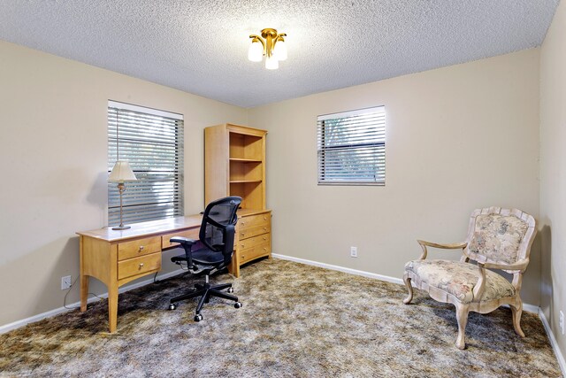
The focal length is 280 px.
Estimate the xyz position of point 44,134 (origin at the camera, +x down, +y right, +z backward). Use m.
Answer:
(-0.49, -2.11, -2.53)

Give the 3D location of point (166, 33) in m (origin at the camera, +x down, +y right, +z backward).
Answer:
(-1.21, -0.90, -2.21)

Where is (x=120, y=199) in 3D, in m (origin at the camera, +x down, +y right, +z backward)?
(0.11, -1.64, -2.87)

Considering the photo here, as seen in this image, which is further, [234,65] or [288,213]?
[288,213]

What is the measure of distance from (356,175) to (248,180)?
65.3 inches

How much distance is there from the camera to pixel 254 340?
2.13m

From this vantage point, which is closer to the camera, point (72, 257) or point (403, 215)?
point (72, 257)

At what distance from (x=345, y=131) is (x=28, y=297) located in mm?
3617

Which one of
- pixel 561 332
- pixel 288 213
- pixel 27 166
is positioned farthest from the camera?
pixel 288 213

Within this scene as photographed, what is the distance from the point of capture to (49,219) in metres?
2.56

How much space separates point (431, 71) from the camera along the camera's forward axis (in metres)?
2.99

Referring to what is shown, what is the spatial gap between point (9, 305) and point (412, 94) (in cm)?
423

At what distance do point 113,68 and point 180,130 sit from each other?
1.00m

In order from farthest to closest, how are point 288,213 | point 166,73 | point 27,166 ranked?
point 288,213 → point 166,73 → point 27,166

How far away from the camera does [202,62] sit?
9.07 ft

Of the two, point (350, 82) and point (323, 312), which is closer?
point (323, 312)

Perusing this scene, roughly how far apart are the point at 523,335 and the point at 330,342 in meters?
1.45

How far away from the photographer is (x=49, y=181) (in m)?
2.56

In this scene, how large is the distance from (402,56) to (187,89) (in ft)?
8.30

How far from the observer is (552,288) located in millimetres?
2129

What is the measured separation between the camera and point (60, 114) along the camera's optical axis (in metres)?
2.62

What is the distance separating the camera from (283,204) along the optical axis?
4.21 m

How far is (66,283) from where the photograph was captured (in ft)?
8.70
